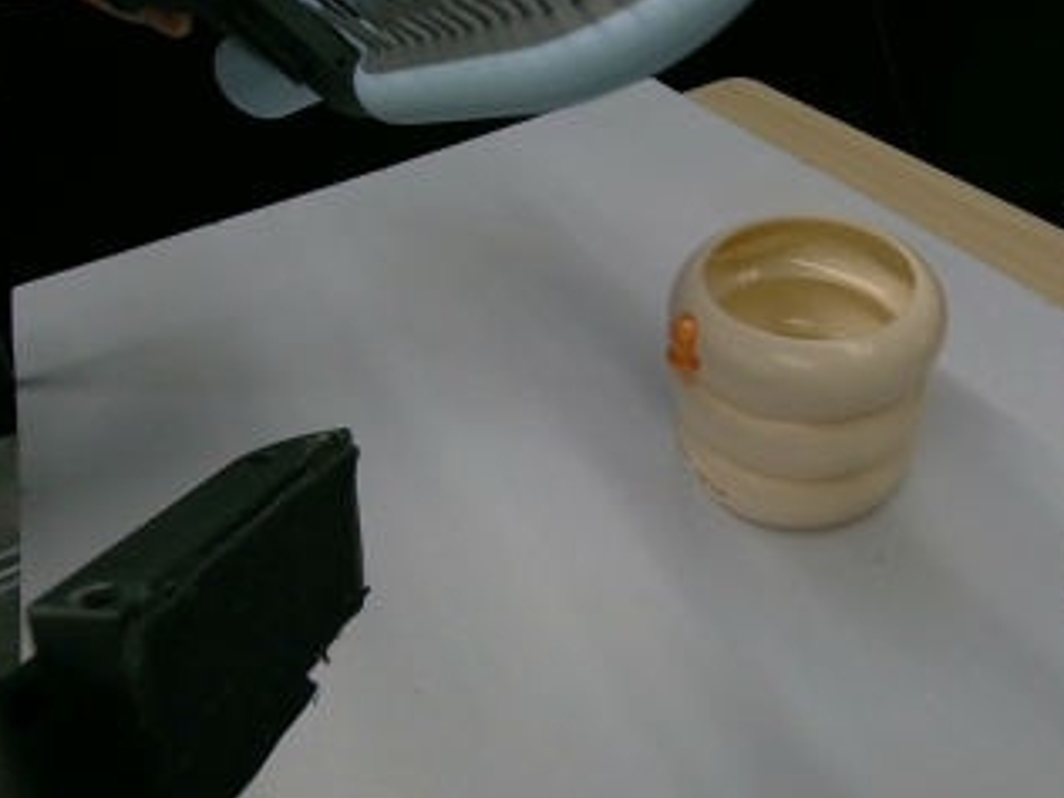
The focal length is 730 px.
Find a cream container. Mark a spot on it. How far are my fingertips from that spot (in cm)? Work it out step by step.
Where the fingertips would meet: at (699, 440), depth ~ 11.2 cm
Cream container: at (809, 301), depth ~ 31.3 cm
Ahead = object depth - fingertip depth = 31.3 - 11.2 = 20.1 cm
Right of the fingertips ~ 6.3 cm
Down from the fingertips ~ -4.7 cm
Straight-line distance = sqrt(ahead**2 + right**2 + down**2) = sqrt(20.1**2 + 6.3**2 + (-4.7)**2) = 21.6 cm
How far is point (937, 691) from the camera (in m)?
0.257
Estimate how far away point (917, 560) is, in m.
0.293
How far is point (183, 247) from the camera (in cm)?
50.2
